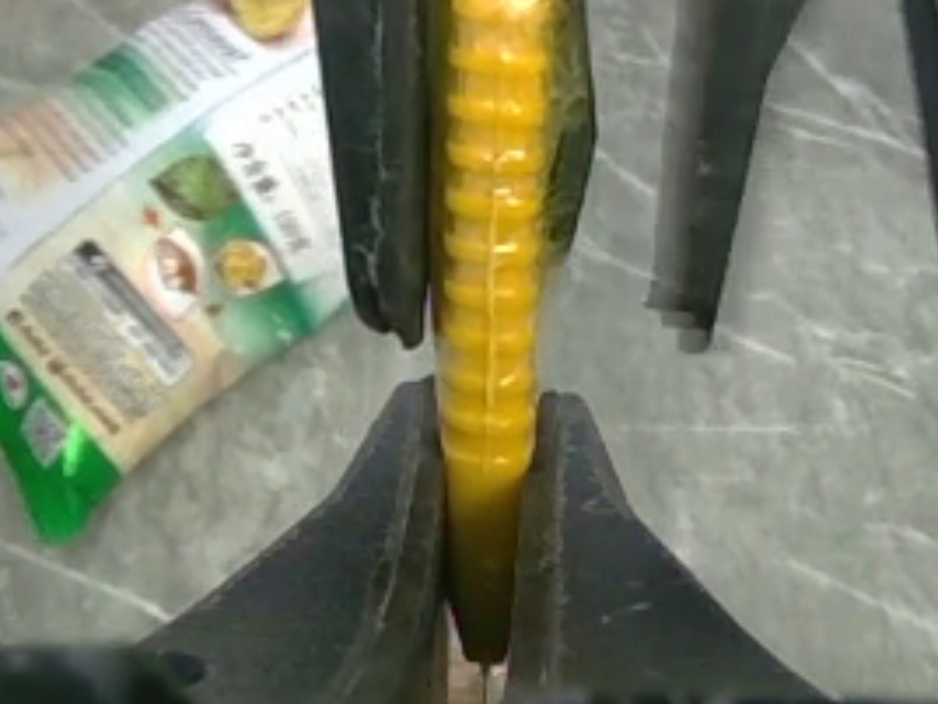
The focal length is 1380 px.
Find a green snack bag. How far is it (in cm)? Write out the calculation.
Pixel: (124, 243)
Edges: (60, 91), (221, 390)
Size in pixels = √((221 − 60)² + (390 − 91)²) = 340 px
Real size ≈ 13.1 cm
Depth = focal length × real size ÷ size in pixels = 1380 × 13.1 ÷ 340 = 53.2 cm
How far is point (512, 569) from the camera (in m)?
0.094
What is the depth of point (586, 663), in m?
0.077
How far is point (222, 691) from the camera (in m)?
0.070
